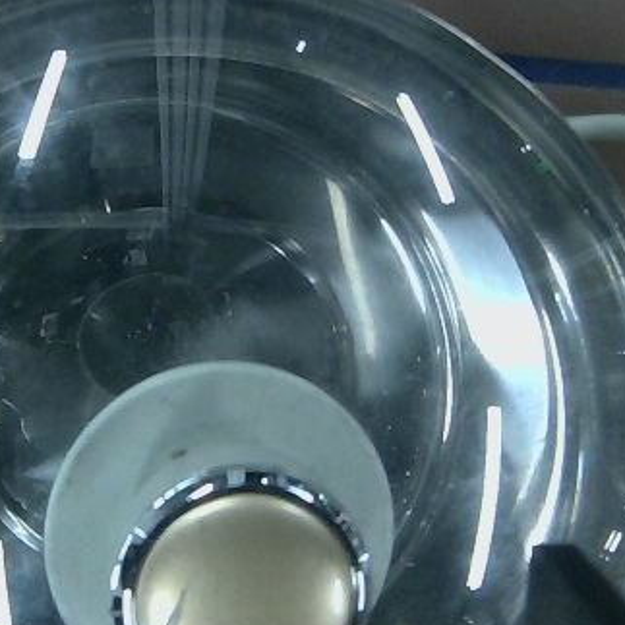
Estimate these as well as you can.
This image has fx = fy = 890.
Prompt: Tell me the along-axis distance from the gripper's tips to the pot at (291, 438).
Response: 0.2 inches.

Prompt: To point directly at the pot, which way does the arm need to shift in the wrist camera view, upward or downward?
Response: Up.

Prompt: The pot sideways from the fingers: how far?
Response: 0.3 inches to the right.

